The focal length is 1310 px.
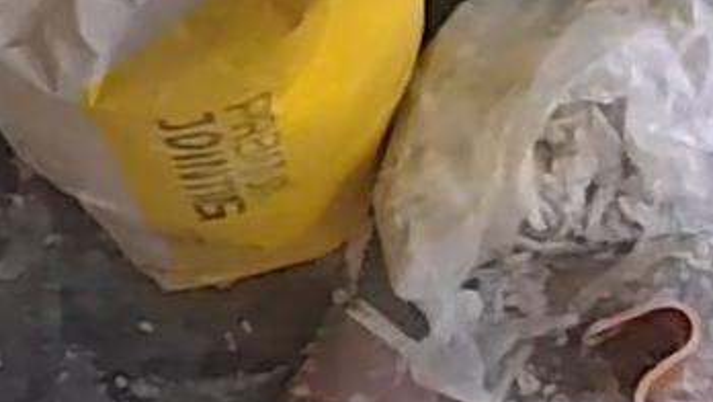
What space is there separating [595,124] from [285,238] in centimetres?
18.1

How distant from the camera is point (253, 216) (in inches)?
27.64

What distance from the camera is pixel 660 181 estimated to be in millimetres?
715

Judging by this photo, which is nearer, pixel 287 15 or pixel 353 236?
pixel 287 15

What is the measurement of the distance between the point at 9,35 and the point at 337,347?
0.274 metres

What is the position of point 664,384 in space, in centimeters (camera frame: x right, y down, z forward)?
(17.1, 10.2, 72.8)

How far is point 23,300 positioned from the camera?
0.769 meters

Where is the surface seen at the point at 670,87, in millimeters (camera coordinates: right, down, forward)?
(165, -60, 681)

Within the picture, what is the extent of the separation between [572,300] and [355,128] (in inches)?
6.29

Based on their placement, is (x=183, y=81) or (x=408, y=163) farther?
(x=408, y=163)

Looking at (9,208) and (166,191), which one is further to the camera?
(9,208)

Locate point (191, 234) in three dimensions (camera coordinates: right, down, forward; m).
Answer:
(-0.087, 0.018, 0.698)

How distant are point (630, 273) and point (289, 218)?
0.192m

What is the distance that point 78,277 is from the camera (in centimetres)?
76.7

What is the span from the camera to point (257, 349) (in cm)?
76.1

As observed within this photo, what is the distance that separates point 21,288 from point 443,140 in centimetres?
26.3

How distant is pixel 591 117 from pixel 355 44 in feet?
0.492

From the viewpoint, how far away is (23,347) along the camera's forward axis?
2.496 feet

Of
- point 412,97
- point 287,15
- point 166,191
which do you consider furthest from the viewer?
point 412,97

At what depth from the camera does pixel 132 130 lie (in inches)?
22.55

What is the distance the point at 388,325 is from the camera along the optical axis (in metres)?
0.740

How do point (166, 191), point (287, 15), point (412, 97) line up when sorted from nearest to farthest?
1. point (287, 15)
2. point (166, 191)
3. point (412, 97)

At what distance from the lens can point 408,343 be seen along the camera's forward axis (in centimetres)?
73.4
